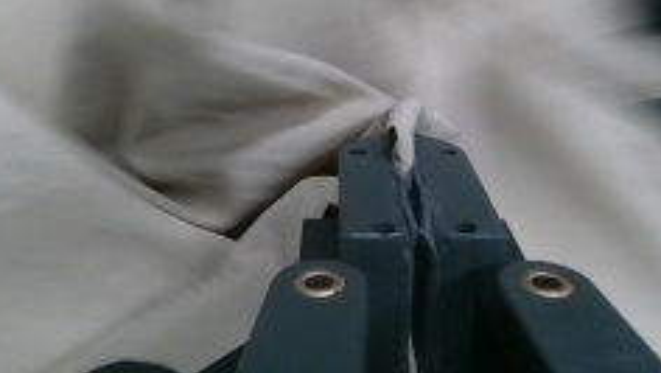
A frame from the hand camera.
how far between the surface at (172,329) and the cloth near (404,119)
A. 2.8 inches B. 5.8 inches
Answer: A. 2.8 inches
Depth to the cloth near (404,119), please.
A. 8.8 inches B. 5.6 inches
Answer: B. 5.6 inches
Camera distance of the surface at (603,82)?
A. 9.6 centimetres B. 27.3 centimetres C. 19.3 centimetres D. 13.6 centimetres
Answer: C. 19.3 centimetres
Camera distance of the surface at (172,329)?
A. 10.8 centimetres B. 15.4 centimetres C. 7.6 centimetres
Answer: A. 10.8 centimetres
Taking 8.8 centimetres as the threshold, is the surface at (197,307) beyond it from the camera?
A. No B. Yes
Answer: B. Yes
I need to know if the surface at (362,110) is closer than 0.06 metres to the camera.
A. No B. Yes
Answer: A. No
